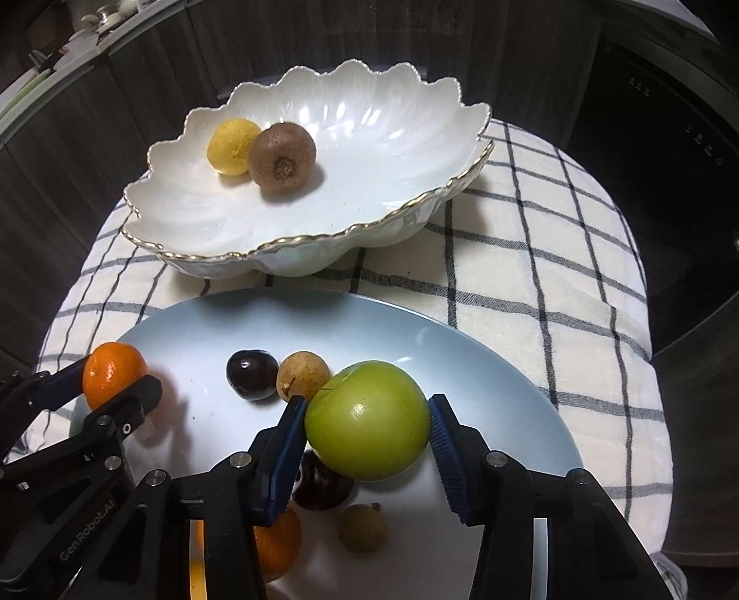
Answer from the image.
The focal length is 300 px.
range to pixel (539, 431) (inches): 5
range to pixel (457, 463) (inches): 3
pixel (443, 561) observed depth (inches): 4
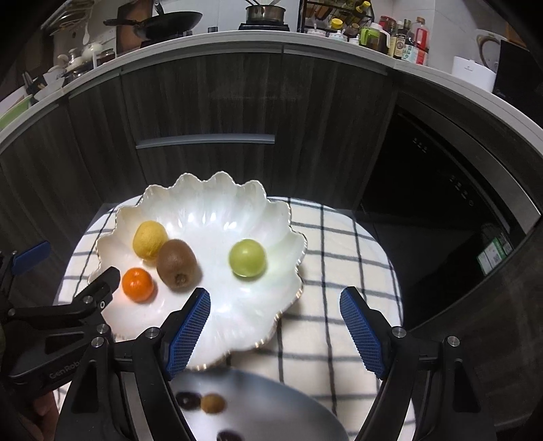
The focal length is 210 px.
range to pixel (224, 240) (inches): 13
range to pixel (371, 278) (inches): 12
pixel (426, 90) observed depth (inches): 14
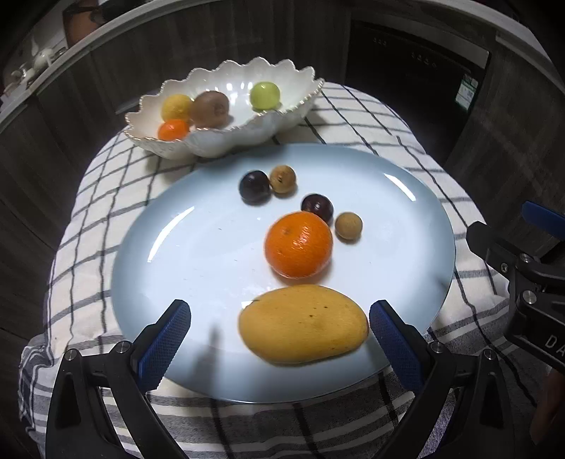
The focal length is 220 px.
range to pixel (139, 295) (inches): 6
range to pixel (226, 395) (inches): 4
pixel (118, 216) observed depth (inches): 8
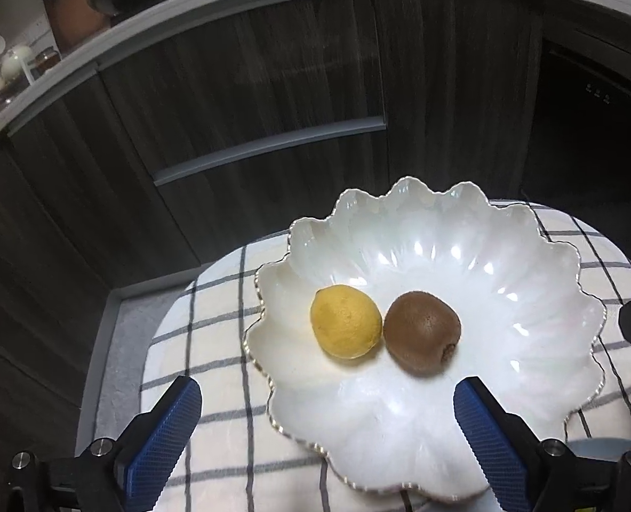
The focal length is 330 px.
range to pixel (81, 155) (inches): 26
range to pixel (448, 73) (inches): 25
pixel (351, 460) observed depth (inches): 7
